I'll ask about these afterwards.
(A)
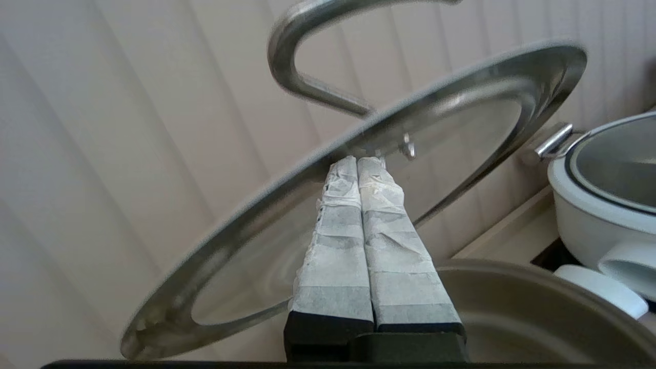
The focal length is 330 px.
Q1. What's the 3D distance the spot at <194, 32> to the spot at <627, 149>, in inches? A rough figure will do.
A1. About 24 inches

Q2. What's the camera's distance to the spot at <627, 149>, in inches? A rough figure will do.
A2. About 19 inches

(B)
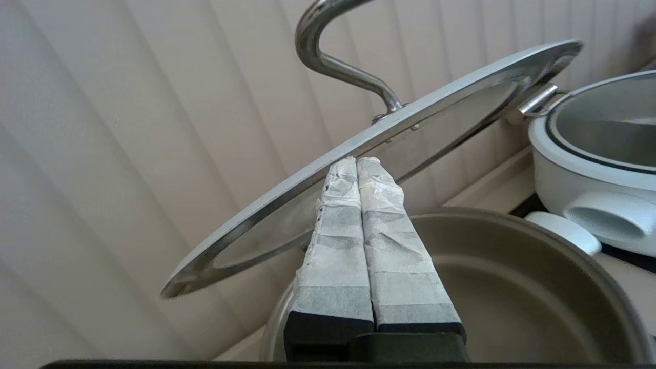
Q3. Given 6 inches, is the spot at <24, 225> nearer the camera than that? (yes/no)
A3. No

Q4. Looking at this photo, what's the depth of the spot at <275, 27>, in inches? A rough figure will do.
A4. About 13 inches

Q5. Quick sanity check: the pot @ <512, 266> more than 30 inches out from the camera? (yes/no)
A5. No

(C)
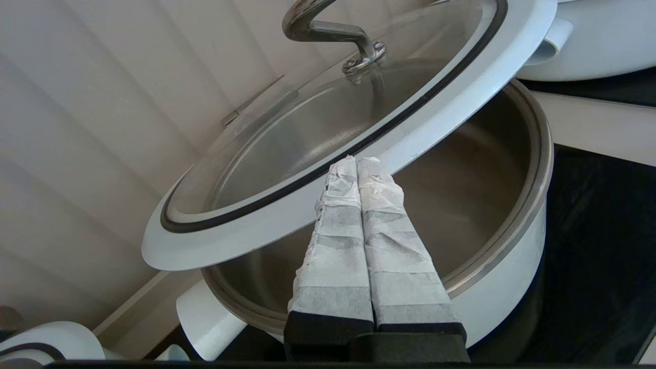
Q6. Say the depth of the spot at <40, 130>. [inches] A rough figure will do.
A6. About 13 inches

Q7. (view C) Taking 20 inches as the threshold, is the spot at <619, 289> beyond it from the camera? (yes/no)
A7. No

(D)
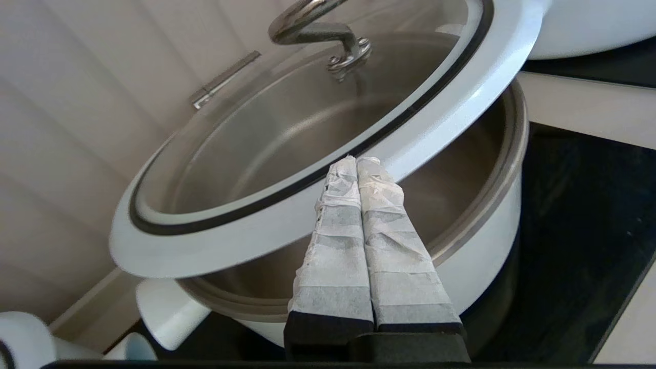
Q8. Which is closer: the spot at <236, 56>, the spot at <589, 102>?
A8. The spot at <589, 102>

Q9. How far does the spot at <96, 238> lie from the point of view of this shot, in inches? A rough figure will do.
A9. About 17 inches

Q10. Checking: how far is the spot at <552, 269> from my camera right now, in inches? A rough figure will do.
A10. About 11 inches

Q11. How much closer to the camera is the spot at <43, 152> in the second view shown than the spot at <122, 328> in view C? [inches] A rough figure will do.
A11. 7 inches

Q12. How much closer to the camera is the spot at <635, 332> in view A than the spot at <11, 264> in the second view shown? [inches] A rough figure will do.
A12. 2 inches

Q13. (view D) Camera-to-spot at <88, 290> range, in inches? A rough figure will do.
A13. About 18 inches

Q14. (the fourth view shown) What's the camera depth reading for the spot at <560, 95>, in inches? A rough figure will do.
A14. About 15 inches

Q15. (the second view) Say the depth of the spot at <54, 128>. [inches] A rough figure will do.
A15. About 11 inches

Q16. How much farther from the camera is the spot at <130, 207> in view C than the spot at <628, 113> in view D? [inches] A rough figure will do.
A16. 4 inches

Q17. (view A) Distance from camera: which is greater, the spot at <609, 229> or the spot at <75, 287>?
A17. The spot at <609, 229>

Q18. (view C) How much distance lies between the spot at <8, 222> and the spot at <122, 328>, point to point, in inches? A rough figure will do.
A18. About 8 inches

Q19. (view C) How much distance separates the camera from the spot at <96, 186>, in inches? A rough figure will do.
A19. About 15 inches

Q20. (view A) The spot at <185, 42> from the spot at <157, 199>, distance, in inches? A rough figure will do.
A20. About 6 inches

